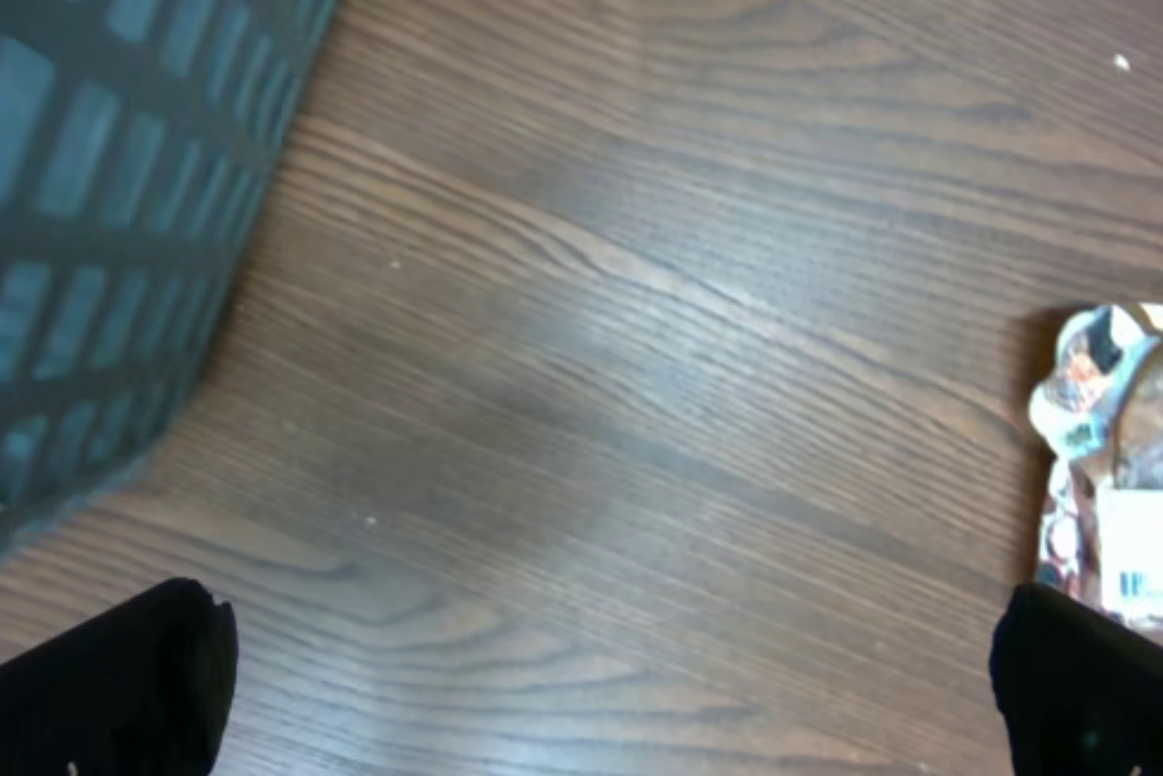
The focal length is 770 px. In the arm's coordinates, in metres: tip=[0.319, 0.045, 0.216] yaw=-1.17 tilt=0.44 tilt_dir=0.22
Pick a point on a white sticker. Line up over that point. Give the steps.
White sticker: at (1159, 573)
Where the gripper would land: (540, 422)
Offset right in the image ≈ 0.245 m
Offset up in the image ≈ -0.057 m
Image right, in the arm's axes = (cos(yaw), sin(yaw)) = (cos(-1.17), sin(-1.17)) = (0.390, -0.921)
Image up, in the arm's axes = (-sin(yaw), cos(yaw)) = (0.921, 0.390)
Move = offset right × image right + offset up × image up = 0.245 × (0.390, -0.921) + (-0.057) × (0.921, 0.390) = (0.043, -0.248) m
New position = tip + move = (0.319, 0.045) + (0.043, -0.248) = (0.362, -0.203) m
Length of the move = √(0.043² + (-0.248)²) = 0.252 m
Lined up already (within 0.02 m)? 0.252 ≥ 0.02, so no
